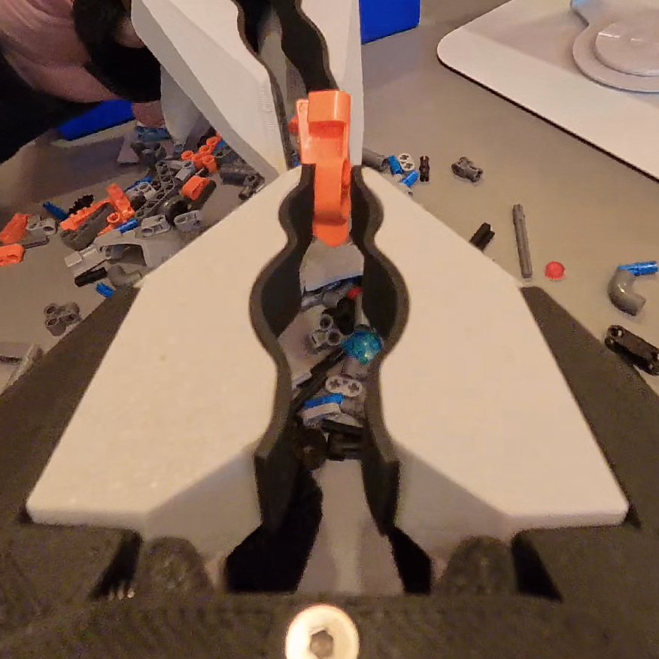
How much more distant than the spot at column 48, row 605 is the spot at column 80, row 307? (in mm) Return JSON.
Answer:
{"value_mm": 250}
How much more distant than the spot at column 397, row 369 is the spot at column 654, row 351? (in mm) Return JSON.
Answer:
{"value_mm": 153}
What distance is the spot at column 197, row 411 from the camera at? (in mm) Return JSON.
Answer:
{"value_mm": 77}
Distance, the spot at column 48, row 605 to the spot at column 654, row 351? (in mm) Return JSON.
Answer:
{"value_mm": 230}
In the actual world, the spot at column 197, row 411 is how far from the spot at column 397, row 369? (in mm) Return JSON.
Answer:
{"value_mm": 26}
